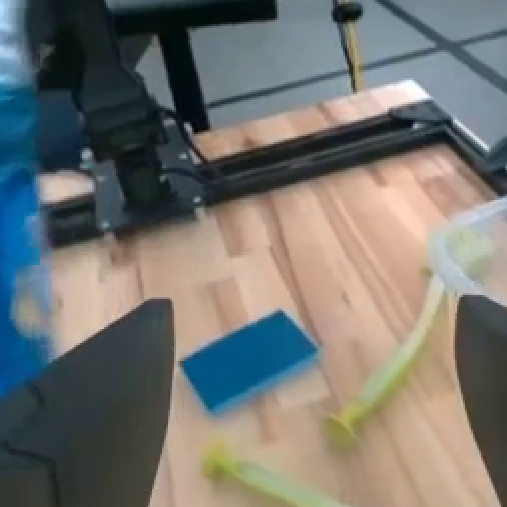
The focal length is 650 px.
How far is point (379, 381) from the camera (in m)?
0.499
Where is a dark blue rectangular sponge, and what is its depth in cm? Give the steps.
Pixel: (249, 359)
Edge pixels: (197, 390), (301, 330)
Apparent span = √((301 − 197)² + (390 − 330)²) = 120 px
Actual span ≈ 10.3 cm
Depth = focal length × actual span ÷ apparent span = 650 × 10.3 ÷ 120 = 55.8 cm
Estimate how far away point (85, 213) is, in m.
0.765
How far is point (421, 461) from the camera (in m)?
0.460
